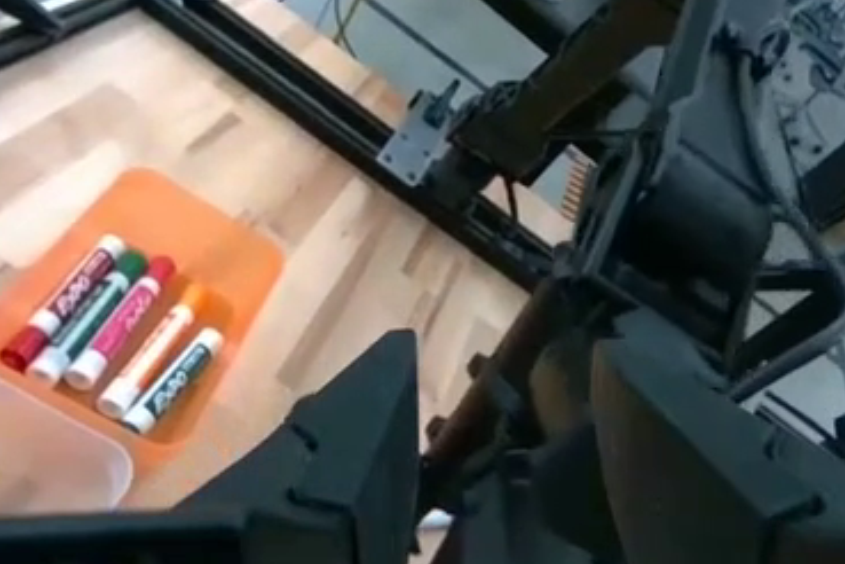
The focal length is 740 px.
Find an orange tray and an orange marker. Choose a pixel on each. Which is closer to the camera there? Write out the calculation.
Orange tray: at (149, 209), depth ≈ 52.8 cm
Orange marker: at (138, 372), depth ≈ 46.8 cm
Comparison: 46.8 < 52.8
Answer: orange marker
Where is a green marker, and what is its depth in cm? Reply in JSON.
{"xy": [46, 367], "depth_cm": 43.8}
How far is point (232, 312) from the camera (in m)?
0.548
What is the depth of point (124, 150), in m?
0.606
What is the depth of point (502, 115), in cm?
69.0
